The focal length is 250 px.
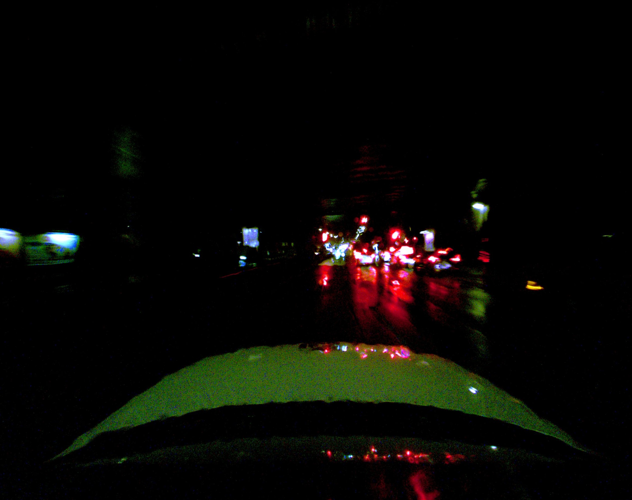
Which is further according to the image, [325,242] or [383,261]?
[325,242]

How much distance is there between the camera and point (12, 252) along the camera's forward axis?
722 inches

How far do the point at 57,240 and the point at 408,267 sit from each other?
29.3 m

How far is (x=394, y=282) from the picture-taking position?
453 inches

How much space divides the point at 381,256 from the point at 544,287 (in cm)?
2227

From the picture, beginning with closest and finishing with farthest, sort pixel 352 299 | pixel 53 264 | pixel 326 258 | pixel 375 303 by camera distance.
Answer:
pixel 375 303 → pixel 352 299 → pixel 53 264 → pixel 326 258

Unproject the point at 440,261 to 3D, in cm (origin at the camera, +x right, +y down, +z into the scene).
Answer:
(729, 67, 1435)

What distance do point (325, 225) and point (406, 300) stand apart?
35.2 meters

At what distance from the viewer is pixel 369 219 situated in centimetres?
3107

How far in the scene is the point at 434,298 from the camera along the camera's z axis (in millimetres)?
7815

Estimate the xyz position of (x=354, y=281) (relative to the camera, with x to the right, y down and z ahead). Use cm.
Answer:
(185, 146, 1161)

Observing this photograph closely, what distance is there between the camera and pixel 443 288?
31.9 ft

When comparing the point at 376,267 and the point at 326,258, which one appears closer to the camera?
the point at 376,267

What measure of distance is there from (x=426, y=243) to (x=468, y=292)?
25.1 metres

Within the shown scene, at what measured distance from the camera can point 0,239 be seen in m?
17.7

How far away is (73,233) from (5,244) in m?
4.60

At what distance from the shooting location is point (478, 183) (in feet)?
47.3

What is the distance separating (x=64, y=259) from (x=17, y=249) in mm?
3216

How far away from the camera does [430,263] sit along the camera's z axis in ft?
47.7

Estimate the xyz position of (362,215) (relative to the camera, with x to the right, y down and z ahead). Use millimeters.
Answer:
(5406, -3768, 27930)

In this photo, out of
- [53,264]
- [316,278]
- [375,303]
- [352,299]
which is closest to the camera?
[375,303]

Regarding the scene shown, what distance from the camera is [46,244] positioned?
20.4 m
